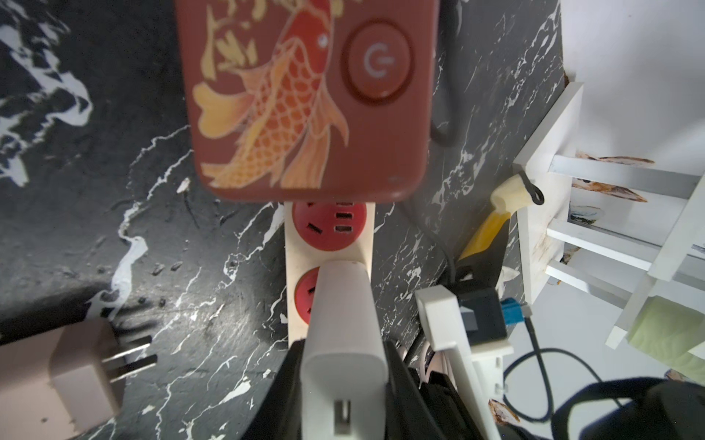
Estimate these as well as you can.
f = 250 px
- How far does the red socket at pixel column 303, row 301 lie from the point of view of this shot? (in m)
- Approximately 0.129 metres.
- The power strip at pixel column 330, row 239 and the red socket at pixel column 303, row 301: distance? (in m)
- Approximately 0.035 metres.
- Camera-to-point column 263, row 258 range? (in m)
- Approximately 0.161 metres.
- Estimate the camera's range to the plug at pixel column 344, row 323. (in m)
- Approximately 0.081 metres.
